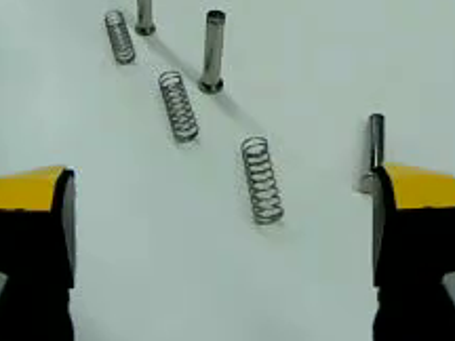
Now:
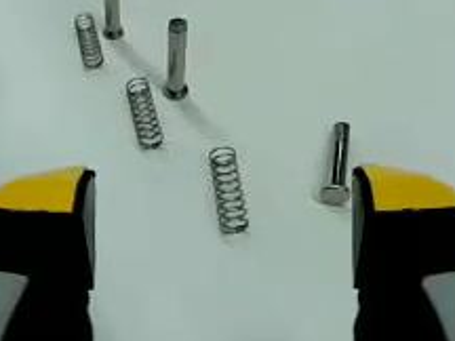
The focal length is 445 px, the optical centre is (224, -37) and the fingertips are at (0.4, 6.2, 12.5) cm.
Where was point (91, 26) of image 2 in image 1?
[121, 22]
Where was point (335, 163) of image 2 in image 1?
[373, 153]
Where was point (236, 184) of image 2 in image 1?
[270, 173]
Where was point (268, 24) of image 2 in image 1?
[298, 21]
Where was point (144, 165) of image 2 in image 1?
[178, 156]
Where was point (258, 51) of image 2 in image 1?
[289, 47]
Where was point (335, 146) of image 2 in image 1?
[372, 137]
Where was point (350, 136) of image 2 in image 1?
[384, 127]
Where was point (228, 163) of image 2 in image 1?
[260, 153]
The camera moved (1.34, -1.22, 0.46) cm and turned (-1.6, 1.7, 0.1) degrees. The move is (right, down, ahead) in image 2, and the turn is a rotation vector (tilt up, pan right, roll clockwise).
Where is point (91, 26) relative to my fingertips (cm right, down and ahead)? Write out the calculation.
Same point in image 1: (121, 22)
Lens distortion: too large to triangulate
Estimated depth ≈ 33.8 cm
Right of the camera ≈ -10.5 cm
Down from the camera ≈ 5.0 cm
From the fingertips = (right, down, depth) − fingertips = (-10.5, 5.0, 33.8) − (0.4, 6.2, 12.5) = (-10.9, -1.2, 21.3) cm
Is that point where the fingertips would close? no
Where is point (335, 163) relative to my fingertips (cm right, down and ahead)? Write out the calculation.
Same point in image 1: (373, 153)
Lens distortion: significant, but it mostly cancels in the depth
With the camera's turn undone = (373, 153) rotated by (1.6, -1.7, -0.1) degrees = (357, 137)
Shift in y = 137 − 163 = -26 px
Pixels from centre = 137 − (-37) = 174 px
Depth = (focal length × move down − pixels from centre × move ahead) ÷ shift = (445 × (-1.22) − 174 × 0.46) ÷ (-26) = (-542.9 − 80.04) ÷ (-26) = -622.94 ÷ (-26) = 24.0 cm
Right of the camera ≈ 6.6 cm
Down from the camera ≈ 11.9 cm
From the fingertips = (right, down, depth) − fingertips = (6.6, 11.9, 24.0) − (0.4, 6.2, 12.5) = (6.2, 5.7, 11.5) cm
Is that point where the fingertips would close? no
